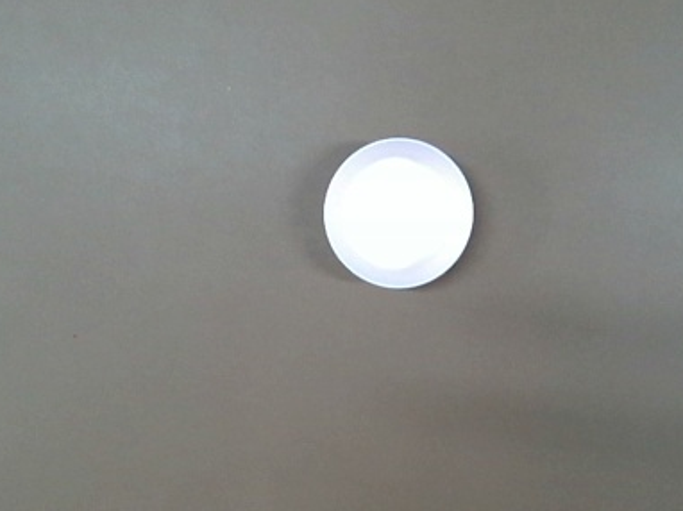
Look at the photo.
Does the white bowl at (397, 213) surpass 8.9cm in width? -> yes
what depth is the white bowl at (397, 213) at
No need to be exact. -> 23in.
